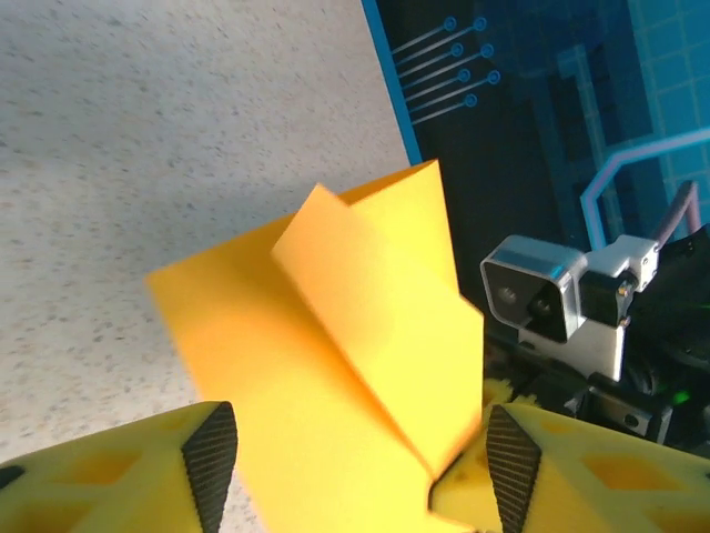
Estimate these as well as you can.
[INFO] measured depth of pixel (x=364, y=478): 0.153 m
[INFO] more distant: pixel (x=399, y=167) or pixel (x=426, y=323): pixel (x=399, y=167)
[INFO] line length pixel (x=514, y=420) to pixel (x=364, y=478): 0.092 m
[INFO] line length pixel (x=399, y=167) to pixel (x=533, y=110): 0.202 m
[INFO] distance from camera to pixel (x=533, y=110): 0.599 m
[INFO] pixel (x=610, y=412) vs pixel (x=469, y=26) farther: pixel (x=469, y=26)
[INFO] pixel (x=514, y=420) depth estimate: 0.078 m
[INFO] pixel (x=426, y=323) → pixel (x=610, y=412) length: 0.123 m
